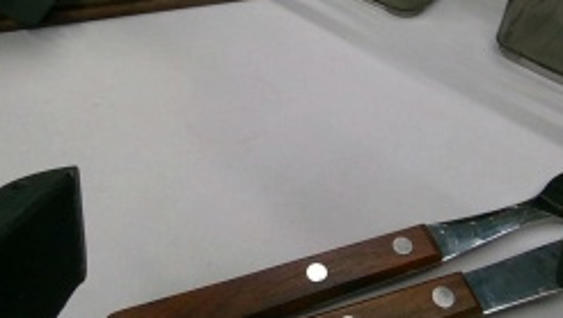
**If I'm looking through this camera, how far away is point (413, 252)? (in centimeters) Tell me briefly.**
Roughly 14.6 cm.

**Depth to point (110, 241), please. (in centimeters) Tell me briefly.**
Its depth is about 16.5 cm.

**Can you tell how far point (181, 156) is from the camera? (in centimeters) Tell me briefly.**
It's about 18.7 cm away.

**Estimate how far point (46, 53) lies from point (28, 3) in the physical scene. (in centimeters) Tell me briefly.**
approx 2.5 cm

**Depth estimate for point (440, 159), please. (in centimeters) Tell me briefly.**
Approximately 17.7 cm.

**From this vantage point, how far off is point (28, 3)? (in centimeters) Tell me briefly.**
Roughly 23.2 cm.

**Distance of point (440, 159) relative to point (110, 241)? (in centimeters) Tell me briefly.**
11.7 cm or so.

**Which one is closer up, point (46, 53) or point (488, 152)? Tell me briefly.**
Point (488, 152), I think.

